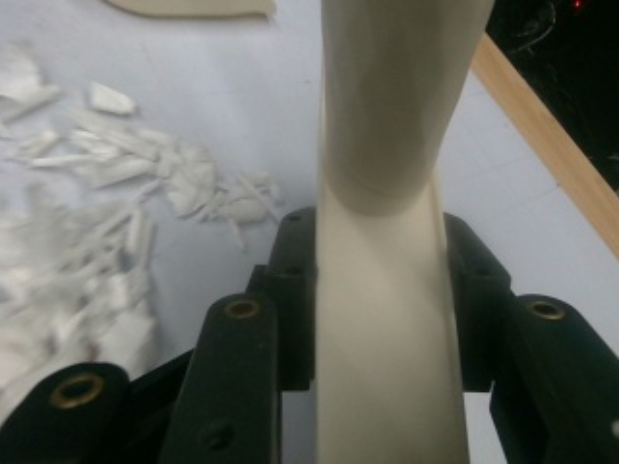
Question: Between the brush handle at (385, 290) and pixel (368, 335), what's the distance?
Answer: I'd say 1.0 centimeters.

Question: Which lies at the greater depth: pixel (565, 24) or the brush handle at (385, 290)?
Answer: That would be pixel (565, 24).

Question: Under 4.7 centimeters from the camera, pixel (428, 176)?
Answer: no

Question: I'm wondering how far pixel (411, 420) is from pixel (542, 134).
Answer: It comes to 34.5 centimeters.

